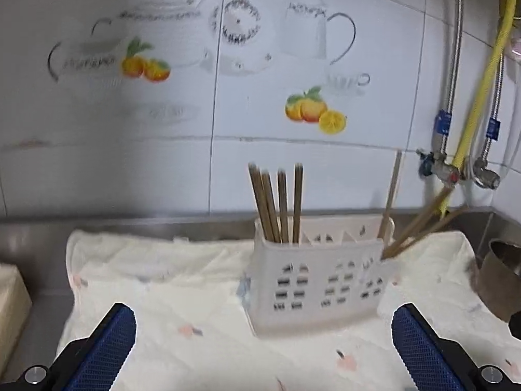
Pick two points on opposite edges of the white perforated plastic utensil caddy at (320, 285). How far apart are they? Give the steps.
Physical size: about 13.9 cm
Edges: (317, 217), (323, 323)
Apparent size = sqrt((323 - 317)^2 + (323 - 217)^2) = 106 px
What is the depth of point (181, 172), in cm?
42.9
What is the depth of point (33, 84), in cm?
31.7
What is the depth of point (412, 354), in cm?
9.1
